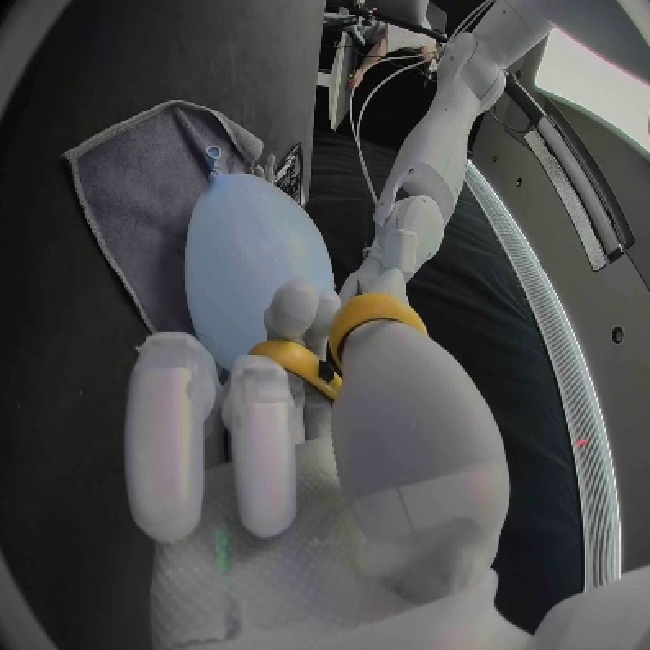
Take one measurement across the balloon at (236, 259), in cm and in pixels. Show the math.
Real size ≈ 13.0 cm
Edges: (187, 298), (301, 210)
Size in pixels = √((301 - 187)² + (298 - 210)²) = 144 px
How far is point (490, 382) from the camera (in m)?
0.933
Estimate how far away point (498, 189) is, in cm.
167.4
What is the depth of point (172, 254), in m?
0.183
